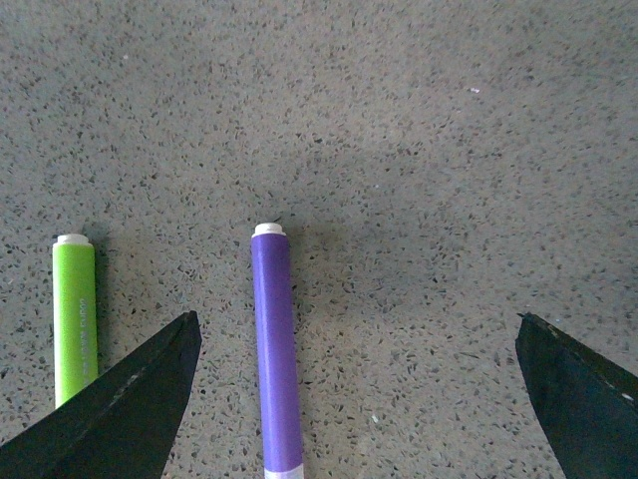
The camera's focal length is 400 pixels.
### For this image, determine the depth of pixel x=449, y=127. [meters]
I'd say 0.193 m.

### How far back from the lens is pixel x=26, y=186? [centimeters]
It's about 19.0 cm away.

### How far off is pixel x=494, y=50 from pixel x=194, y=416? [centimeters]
roughly 22.6 cm

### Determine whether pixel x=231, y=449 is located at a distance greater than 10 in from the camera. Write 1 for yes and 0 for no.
0

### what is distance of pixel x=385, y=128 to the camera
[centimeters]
Close to 19.3 cm.

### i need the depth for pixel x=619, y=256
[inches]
Around 7.0 in.

